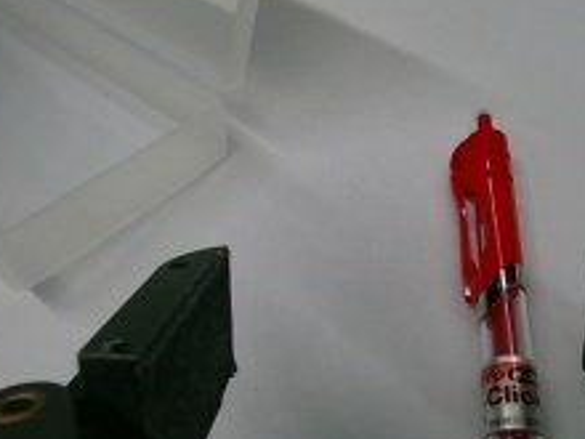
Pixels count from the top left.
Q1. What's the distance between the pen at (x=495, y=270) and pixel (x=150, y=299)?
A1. Taking depth into account, the pen at (x=495, y=270) and pixel (x=150, y=299) are 8.1 centimetres apart.

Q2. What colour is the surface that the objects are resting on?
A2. White or light grey

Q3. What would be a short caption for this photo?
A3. Click pen beside a translucent plastic container

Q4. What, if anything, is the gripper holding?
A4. Nothing visible

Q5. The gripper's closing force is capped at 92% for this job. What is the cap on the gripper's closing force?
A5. The closing force is capped at 92%.

